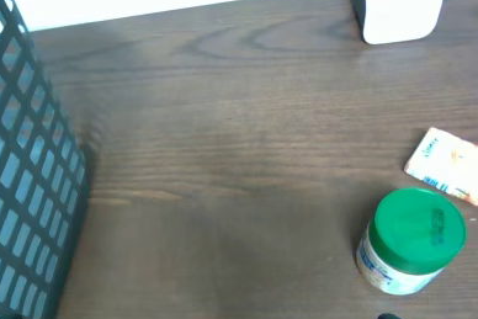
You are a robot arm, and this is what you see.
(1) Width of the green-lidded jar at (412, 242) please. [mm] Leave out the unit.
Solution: 64
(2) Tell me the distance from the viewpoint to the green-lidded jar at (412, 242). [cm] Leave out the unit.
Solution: 30.3
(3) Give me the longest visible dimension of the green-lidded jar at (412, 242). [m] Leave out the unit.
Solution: 0.097
